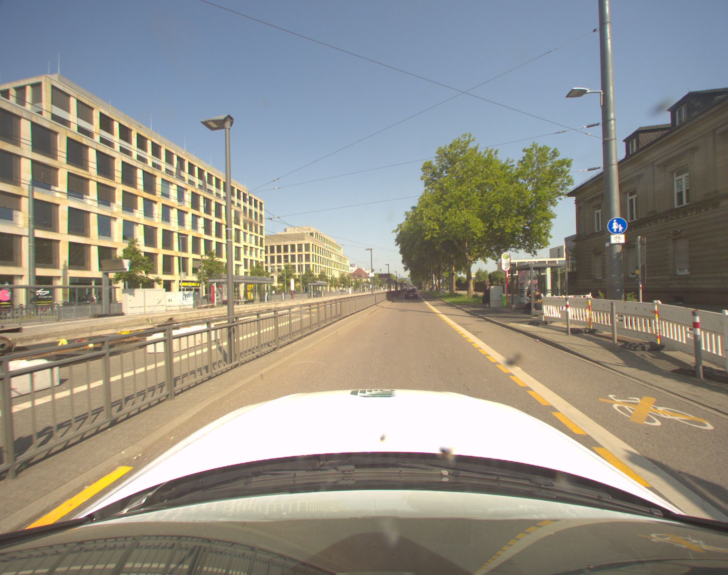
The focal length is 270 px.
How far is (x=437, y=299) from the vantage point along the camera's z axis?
33.9 meters

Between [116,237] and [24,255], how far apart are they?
8644 millimetres

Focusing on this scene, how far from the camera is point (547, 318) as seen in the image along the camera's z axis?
1049cm

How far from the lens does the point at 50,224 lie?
27840 mm

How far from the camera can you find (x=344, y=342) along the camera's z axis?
7.67 m

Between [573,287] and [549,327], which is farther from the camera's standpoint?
[573,287]

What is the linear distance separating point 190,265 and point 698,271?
5578 cm

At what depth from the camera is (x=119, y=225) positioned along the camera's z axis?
34.1m

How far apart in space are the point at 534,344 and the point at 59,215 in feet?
142

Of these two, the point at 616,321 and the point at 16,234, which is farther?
the point at 16,234

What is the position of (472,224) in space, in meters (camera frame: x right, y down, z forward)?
(8.71, -5.12, 22.93)

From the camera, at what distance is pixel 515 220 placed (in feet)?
83.0

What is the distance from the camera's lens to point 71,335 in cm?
1129

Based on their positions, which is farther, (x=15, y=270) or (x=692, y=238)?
(x=15, y=270)

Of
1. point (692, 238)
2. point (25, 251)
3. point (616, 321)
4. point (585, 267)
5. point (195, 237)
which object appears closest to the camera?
point (616, 321)

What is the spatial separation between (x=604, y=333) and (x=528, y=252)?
1197 inches

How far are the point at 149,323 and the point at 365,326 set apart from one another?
1203 centimetres

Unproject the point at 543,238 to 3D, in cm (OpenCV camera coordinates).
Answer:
(1978, -532, 3099)

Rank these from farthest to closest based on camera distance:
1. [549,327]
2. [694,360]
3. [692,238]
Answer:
[692,238], [549,327], [694,360]

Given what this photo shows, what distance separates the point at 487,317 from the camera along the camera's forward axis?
1372 cm

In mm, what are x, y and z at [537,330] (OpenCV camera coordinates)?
(5733, 1486, 9299)

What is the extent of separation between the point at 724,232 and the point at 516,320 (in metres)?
11.5

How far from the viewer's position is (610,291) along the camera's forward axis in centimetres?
2098
